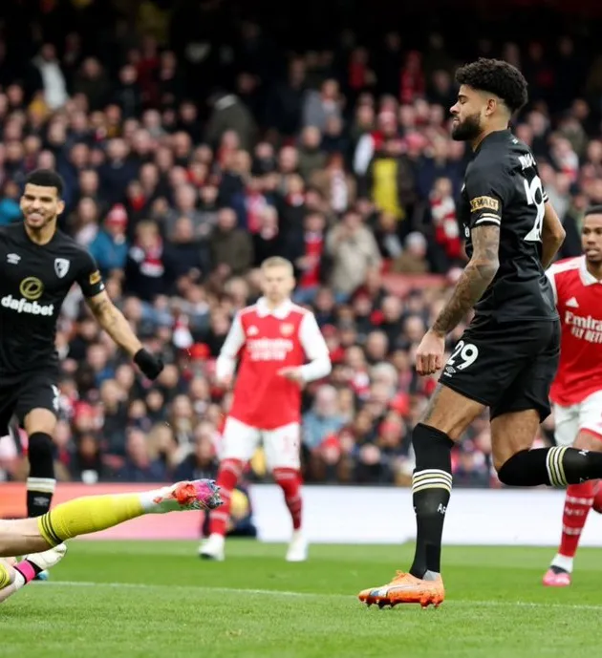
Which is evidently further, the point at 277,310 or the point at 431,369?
the point at 277,310

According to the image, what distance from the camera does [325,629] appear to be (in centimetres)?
1312

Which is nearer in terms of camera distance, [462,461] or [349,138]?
[462,461]

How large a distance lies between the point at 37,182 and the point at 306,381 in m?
5.80

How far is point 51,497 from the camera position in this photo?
65.3 ft

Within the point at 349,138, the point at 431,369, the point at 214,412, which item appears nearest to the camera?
the point at 431,369

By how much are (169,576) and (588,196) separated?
22.9 meters

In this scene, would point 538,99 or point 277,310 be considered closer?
point 277,310

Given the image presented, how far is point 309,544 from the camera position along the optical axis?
3031 centimetres

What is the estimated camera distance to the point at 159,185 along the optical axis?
40.0 meters

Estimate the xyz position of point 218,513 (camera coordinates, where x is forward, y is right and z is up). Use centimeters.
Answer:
(2489, -65, -145)

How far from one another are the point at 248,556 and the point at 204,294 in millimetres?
12436

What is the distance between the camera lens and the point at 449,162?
44156 mm

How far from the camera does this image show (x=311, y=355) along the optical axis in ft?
84.2

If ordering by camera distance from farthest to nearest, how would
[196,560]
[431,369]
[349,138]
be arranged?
[349,138] → [196,560] → [431,369]

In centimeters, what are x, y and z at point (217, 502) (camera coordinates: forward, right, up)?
(1348, -36, -74)

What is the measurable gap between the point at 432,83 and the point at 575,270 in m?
29.1

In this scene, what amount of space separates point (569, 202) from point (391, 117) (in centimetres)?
285

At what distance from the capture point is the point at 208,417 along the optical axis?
33531mm

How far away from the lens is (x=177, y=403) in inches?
1325

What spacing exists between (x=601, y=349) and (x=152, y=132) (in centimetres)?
2199

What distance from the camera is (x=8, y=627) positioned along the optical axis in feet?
43.8

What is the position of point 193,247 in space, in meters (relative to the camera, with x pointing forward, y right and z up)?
(39.37, -1.34, 1.01)
